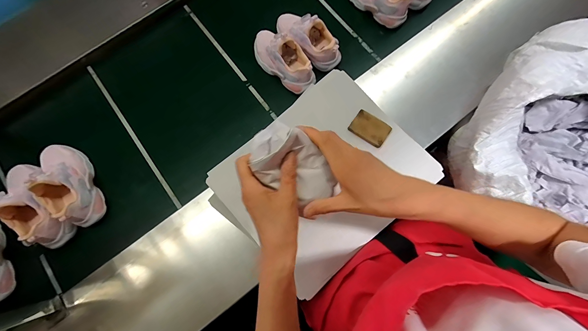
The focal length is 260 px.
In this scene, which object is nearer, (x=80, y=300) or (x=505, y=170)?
(x=505, y=170)

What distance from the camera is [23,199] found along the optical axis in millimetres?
538

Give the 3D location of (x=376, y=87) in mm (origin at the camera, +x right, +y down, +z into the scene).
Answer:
(199, -189, 632)

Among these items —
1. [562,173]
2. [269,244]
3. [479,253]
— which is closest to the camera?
[269,244]

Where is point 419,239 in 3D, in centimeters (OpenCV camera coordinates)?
(19.9, 11.7, 41.7)

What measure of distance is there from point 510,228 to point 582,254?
0.194 feet

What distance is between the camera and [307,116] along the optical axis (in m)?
0.589

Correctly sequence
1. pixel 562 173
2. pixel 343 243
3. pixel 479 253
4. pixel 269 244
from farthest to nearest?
pixel 562 173 → pixel 343 243 → pixel 479 253 → pixel 269 244

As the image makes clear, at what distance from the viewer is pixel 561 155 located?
64.5 centimetres

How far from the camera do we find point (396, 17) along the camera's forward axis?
2.224 feet

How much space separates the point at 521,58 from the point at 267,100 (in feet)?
1.878

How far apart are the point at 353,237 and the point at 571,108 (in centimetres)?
64.4

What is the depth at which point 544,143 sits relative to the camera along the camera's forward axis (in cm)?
66.1

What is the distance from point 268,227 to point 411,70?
564mm

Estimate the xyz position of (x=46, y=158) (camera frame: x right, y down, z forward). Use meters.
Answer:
(-0.569, -0.017, 0.605)

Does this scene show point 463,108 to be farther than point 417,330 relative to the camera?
Yes

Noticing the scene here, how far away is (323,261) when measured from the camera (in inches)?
19.11

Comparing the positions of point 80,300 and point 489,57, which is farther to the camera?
point 489,57

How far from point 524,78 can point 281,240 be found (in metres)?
0.563

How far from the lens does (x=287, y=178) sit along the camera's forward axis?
30.7 centimetres

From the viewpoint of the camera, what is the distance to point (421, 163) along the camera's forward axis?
513mm

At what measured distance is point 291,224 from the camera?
299 millimetres

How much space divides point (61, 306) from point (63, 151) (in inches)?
13.55
